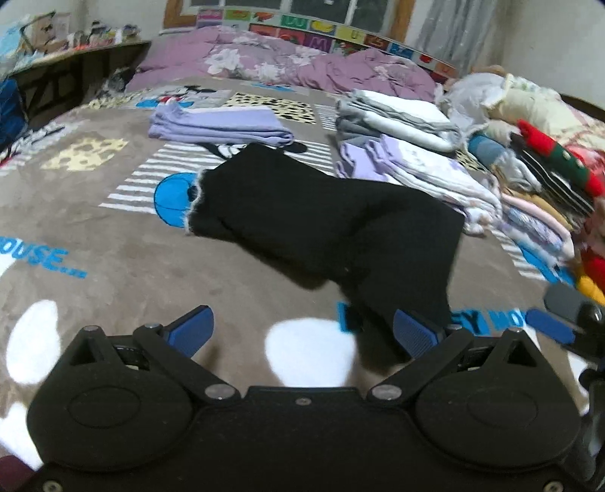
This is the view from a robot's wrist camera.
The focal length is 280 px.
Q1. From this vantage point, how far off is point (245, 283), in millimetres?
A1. ~232mm

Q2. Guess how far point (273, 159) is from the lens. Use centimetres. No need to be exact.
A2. ~31cm

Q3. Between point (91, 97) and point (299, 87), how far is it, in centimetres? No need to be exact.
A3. ~122cm

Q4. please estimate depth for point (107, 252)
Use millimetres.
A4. ~217mm

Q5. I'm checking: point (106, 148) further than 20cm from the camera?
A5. yes

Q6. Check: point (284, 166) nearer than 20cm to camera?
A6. no

